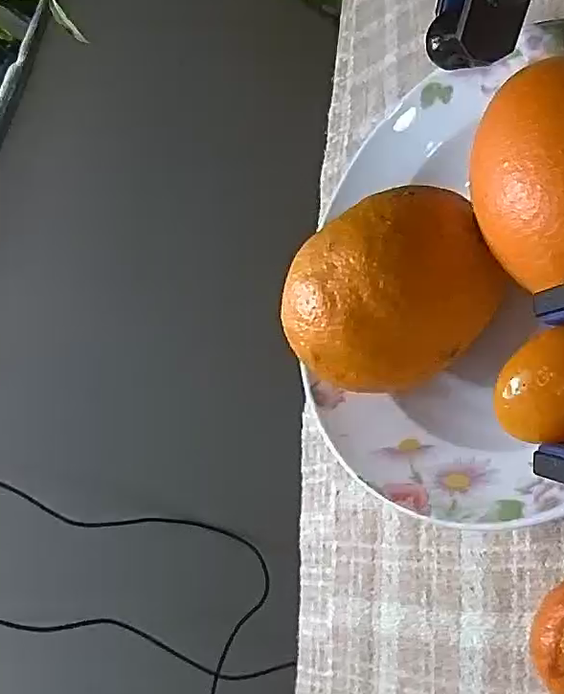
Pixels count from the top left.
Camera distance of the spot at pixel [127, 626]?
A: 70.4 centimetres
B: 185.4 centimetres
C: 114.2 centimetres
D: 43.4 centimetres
D
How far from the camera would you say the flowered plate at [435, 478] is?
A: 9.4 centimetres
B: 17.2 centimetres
B
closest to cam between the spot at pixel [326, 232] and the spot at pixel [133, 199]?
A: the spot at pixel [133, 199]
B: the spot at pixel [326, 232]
B
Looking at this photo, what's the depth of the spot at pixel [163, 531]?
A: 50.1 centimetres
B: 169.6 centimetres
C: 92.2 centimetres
A
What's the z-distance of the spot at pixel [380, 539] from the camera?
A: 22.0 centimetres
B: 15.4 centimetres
A
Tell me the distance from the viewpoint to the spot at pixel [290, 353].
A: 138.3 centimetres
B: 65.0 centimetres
B
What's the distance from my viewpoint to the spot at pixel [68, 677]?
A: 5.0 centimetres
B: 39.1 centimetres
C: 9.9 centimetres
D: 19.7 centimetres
B
